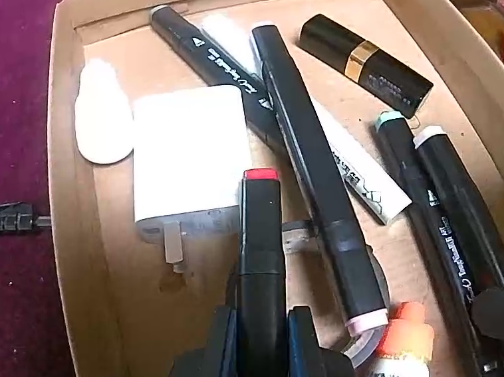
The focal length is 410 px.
Operator: If you push the lipstick tube located at (364,62) toward the centre of the photo, on which side of it are you, right or left?
Robot: right
Operator: If the lipstick tube located at (364,62) were spun around to face directly toward the white charger, which side of the picture would it be facing, left or right?
Robot: left
Operator: Suppose the picture is drawn on a screen starting at its bottom row. Which shows up first, the white charger or the lipstick tube located at (364,62)?
Robot: the white charger
Operator: If a torch held at the camera lights two identical objects, which ends up lit more weakly, the orange-capped glue tube located at (404,354) or the lipstick tube located at (364,62)?
Robot: the lipstick tube
Operator: Trimming one side off the image so that the small white bottle located at (102,115) is cut out, which side goes, the left or right?
Robot: left
